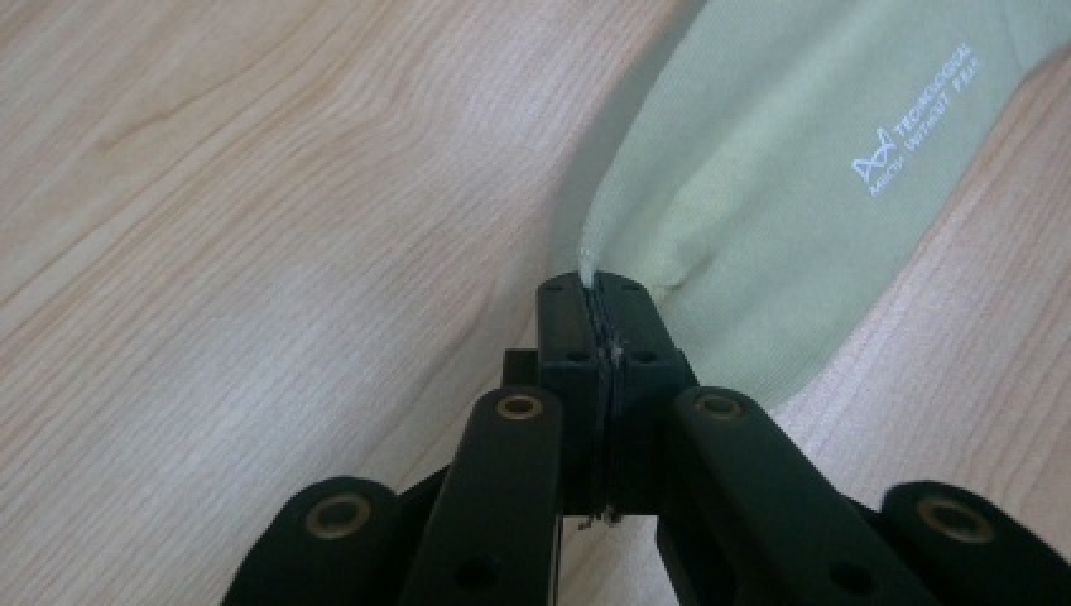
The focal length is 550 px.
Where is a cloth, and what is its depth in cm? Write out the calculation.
Location: (824, 104)
Endpoints: (680, 42), (929, 223)
Size in pixels = √((929 - 680)² + (223 - 42)²) = 308 px
Actual size ≈ 6.8 cm
Distance from the camera = focal length · actual size / size in pixels = 550 · 6.8 / 308 = 12.1 cm
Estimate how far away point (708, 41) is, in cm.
11.5
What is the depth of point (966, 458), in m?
0.118
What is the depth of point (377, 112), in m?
0.135
